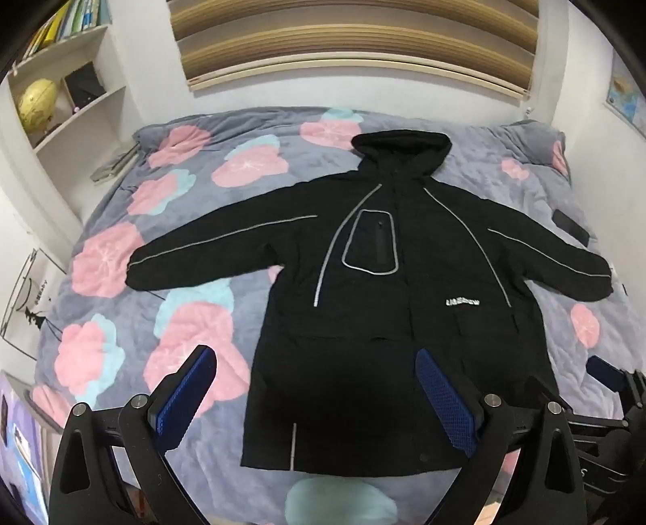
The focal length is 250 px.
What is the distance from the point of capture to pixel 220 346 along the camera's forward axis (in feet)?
1.253

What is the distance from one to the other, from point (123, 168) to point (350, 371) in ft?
3.522

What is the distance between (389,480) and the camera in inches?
9.49

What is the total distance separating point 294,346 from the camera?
14.20 inches

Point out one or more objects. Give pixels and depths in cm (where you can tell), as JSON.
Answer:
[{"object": "grey quilt", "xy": [194, 209], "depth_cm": 57.1}, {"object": "dark phone", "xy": [571, 230]}, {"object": "large black hooded jacket", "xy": [388, 282], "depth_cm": 41.8}, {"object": "blind", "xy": [354, 45]}]

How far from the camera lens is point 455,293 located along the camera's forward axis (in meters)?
0.394

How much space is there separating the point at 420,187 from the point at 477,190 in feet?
0.636

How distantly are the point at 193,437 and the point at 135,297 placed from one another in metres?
0.327

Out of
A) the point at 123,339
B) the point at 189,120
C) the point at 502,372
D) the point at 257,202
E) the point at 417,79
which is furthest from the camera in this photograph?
the point at 189,120

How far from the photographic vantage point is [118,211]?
59.6 centimetres

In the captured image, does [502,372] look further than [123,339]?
No

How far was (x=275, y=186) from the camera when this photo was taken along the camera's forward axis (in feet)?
1.942

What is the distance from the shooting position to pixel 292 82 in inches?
27.55

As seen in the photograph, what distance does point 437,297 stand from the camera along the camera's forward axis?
15.52 inches

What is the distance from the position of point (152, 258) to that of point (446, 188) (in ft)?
2.388

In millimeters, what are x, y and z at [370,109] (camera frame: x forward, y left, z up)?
(777, -195, 626)

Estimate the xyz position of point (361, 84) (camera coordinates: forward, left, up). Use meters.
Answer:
(0.694, -0.154, 0.689)

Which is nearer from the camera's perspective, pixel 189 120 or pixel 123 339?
pixel 123 339
